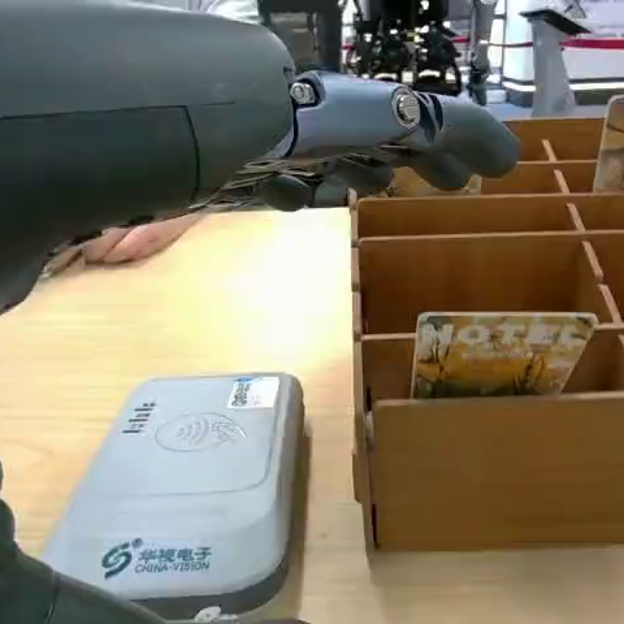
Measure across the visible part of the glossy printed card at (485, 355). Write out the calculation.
True size ≈ 5.3 cm
Edge pixels: (414, 355), (581, 355)
Apparent size = 581 − 414 = 167 px
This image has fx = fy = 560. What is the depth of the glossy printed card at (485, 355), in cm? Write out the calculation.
Distance from the camera = focal length × true size ÷ apparent size = 560 × 5.3 ÷ 167 = 17.8 cm
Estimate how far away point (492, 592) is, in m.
0.199
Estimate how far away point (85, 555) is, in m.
0.181
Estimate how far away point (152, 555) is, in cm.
18.2
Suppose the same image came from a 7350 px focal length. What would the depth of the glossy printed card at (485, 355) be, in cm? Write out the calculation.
Distance from the camera = focal length × true size ÷ apparent size = 7350 × 5.3 ÷ 167 = 233.3 cm
